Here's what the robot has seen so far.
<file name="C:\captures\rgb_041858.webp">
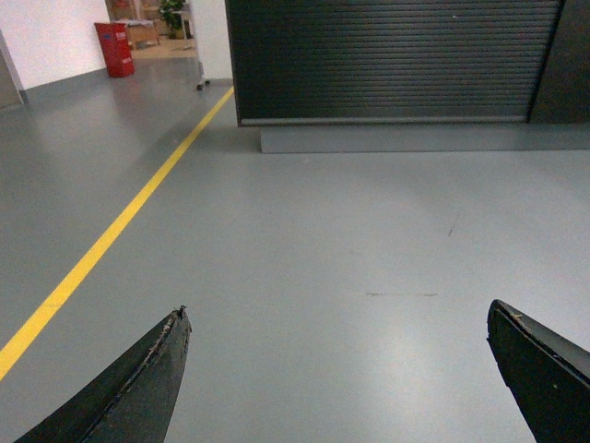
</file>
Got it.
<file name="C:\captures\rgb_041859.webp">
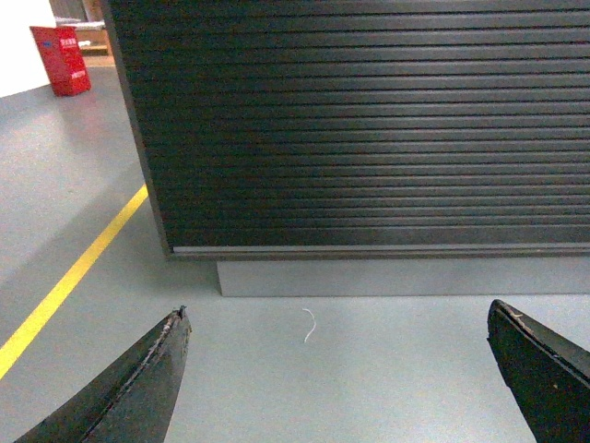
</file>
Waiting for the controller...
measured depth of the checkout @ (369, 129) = 0.7 meters
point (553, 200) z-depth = 0.7 meters
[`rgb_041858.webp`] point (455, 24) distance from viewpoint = 1.5 meters
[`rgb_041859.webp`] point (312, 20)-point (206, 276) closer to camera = point (312, 20)
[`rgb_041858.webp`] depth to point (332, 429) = 0.7 meters
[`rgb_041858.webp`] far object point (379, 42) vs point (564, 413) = point (379, 42)
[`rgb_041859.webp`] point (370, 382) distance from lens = 0.7 meters
